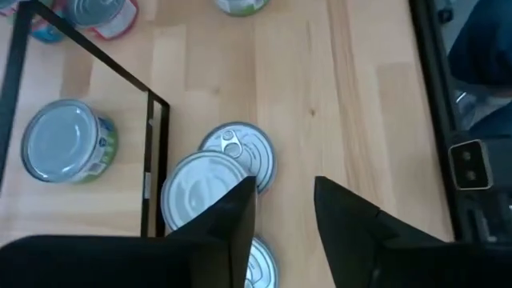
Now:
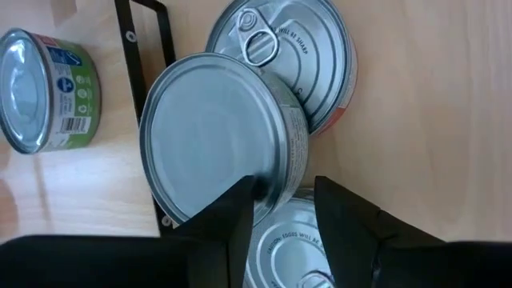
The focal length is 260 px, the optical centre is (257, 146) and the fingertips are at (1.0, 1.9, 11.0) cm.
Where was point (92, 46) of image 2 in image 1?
[116, 120]
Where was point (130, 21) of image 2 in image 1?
[152, 113]
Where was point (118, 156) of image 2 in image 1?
[118, 194]
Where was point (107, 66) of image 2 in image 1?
[128, 134]
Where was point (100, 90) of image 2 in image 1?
[116, 148]
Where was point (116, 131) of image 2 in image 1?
[122, 177]
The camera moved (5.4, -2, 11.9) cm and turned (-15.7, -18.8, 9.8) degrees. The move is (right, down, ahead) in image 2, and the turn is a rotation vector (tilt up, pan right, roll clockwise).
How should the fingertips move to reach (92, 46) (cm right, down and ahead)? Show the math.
Match in image 1: (116, 120)
Lens distortion: small
Corrected for the turn = (116, 120) rotated by (15.7, 18.8, -9.8) degrees = (200, 68)
Shift in x = 200 − 92 = 108 px
Pixels from centre = 200 − 257 = -57 px
Depth = (focal length × move right − pixels from centre × move ahead) / shift = (260 × 5.4 − (-57) × 11.9) / 108 = (1404 − (-678.3)) / 108 = 2082.3 / 108 = 19.3 cm
Right of the camera ≈ -12.5 cm
Down from the camera ≈ -7.5 cm
From the fingertips = (right, down, depth) − fingertips = (-12.5, -7.5, 19.3) − (1.0, 1.9, 11.0) = (-13.5, -9.4, 8.3) cm
Between the fingers? no
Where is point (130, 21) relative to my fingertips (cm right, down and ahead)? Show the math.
Match in image 1: (152, 113)
Lens distortion: small
Corrected for the turn = (152, 113) rotated by (15.7, 18.8, -9.8) degrees = (229, 53)
Shift in x = 229 − 130 = 99 px
Pixels from centre = 229 − 257 = -28 px
Depth = (focal length × move right − pixels from centre × move ahead) / shift = (260 × 5.4 − (-28) × 11.9) / 99 = (1404 − (-333.2)) / 99 = 1737.2 / 99 = 17.5 cm
Right of the camera ≈ -8.7 cm
Down from the camera ≈ -8.5 cm
From the fingertips = (right, down, depth) − fingertips = (-8.7, -8.5, 17.5) − (1.0, 1.9, 11.0) = (-9.7, -10.4, 6.5) cm
Between the fingers? no
